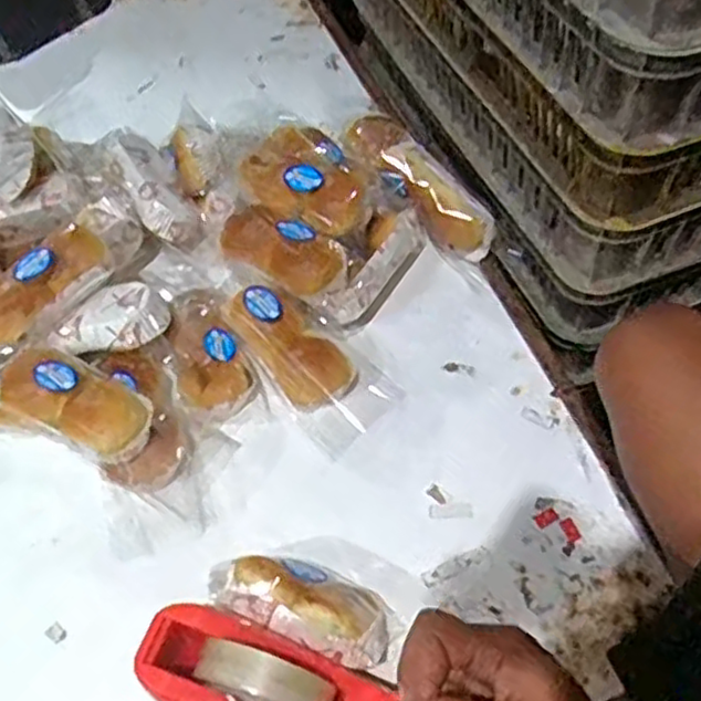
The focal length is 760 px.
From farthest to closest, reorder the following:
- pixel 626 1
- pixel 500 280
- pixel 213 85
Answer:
pixel 213 85
pixel 500 280
pixel 626 1

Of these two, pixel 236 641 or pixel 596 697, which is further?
pixel 596 697

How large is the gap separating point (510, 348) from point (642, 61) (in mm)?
319

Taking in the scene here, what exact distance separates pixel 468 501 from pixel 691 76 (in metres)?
0.38

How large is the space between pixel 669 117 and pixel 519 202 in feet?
0.75

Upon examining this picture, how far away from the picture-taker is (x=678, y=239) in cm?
68.5

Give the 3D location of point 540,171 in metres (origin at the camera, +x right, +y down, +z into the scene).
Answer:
(0.174, -0.163, 0.676)

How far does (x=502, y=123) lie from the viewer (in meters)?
0.72

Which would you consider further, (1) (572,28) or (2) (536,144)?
(2) (536,144)

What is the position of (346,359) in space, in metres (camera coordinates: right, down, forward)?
(-0.003, 0.009, 0.734)

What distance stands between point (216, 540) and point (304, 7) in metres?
0.84

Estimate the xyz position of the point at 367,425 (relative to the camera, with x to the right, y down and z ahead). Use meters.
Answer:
(0.017, 0.069, 0.704)

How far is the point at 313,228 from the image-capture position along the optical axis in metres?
0.73

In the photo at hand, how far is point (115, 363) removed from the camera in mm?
707

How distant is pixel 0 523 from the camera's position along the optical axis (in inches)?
27.52

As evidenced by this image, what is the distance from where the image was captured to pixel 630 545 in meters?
0.63

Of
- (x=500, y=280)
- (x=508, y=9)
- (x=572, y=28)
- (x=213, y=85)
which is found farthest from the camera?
(x=213, y=85)

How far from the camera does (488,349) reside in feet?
2.44

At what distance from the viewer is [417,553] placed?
2.113ft

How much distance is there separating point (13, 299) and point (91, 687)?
34.2cm

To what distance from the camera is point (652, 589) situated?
24.13 inches

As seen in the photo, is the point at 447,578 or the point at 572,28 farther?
the point at 447,578

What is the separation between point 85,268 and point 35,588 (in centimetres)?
28.3
